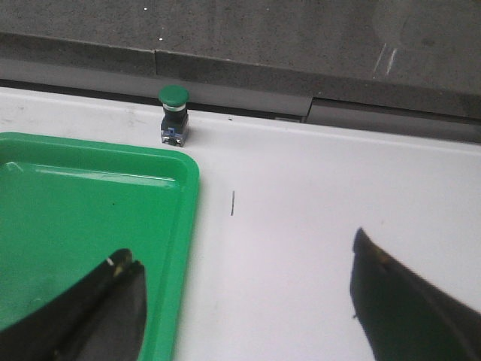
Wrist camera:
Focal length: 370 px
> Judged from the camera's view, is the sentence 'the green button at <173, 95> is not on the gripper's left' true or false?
False.
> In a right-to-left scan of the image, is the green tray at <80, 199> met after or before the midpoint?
After.
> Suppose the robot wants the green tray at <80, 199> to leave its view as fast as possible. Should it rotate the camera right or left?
Right.
